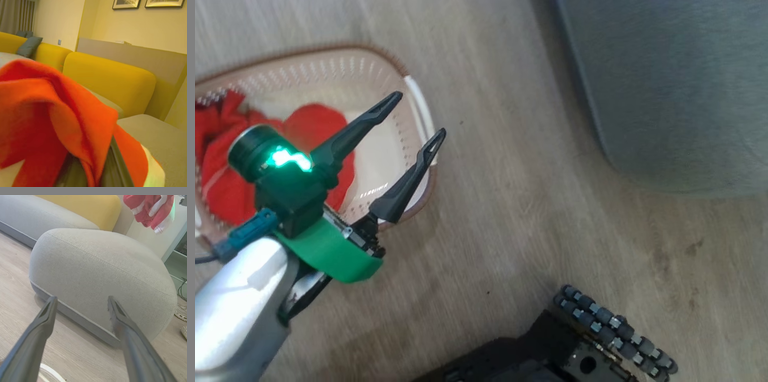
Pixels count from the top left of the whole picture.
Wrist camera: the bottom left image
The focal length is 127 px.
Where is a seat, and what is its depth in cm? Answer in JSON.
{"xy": [102, 267], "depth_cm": 43.2}
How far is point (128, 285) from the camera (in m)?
0.41
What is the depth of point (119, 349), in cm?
58.3
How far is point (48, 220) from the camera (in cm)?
93.1
